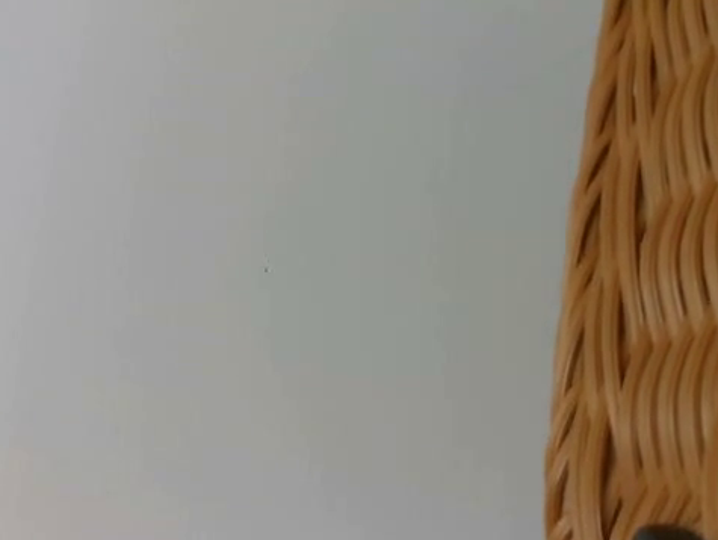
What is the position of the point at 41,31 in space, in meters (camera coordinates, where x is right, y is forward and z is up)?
(-0.085, 0.261, 0.064)

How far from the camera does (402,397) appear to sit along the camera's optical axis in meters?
0.27

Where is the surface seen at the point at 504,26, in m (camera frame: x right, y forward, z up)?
(0.047, 0.304, 0.079)

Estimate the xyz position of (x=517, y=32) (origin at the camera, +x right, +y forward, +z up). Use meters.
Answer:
(0.052, 0.306, 0.077)

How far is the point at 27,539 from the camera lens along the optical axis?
23.6 centimetres

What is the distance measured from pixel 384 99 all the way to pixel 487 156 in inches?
1.46

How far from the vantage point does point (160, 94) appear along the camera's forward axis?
268 millimetres

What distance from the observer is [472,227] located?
28.7 cm

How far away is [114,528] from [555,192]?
16.6cm

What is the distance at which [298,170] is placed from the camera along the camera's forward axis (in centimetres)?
27.5

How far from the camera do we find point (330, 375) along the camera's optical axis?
10.47 inches

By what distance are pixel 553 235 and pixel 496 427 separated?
65mm

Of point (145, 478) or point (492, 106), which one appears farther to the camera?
point (492, 106)

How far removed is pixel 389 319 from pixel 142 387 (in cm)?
7.3

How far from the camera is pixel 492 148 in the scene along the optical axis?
0.966 ft

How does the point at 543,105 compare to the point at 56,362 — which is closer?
the point at 56,362

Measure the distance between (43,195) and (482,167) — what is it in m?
0.13

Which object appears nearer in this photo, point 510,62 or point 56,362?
point 56,362

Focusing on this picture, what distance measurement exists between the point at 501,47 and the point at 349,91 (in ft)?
0.18

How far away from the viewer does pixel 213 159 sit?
26.9 centimetres

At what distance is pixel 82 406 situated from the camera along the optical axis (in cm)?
24.6
